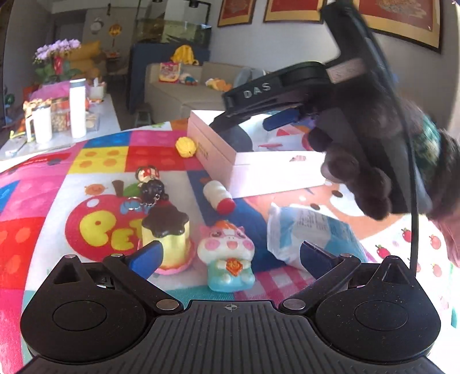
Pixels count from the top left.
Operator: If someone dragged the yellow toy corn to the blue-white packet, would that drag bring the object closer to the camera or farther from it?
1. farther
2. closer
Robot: 2
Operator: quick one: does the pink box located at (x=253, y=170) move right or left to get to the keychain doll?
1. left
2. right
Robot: 1
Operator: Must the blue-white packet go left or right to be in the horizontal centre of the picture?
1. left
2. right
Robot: 1
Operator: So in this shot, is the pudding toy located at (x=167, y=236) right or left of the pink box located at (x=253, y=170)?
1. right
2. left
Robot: 2
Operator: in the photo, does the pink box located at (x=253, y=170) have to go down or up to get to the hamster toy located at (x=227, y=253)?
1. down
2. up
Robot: 1
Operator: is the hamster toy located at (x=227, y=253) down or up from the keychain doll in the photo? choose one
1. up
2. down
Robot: 2
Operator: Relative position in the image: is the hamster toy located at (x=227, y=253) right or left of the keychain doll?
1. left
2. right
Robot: 2
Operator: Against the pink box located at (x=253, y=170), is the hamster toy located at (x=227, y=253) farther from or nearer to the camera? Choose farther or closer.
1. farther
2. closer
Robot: 2
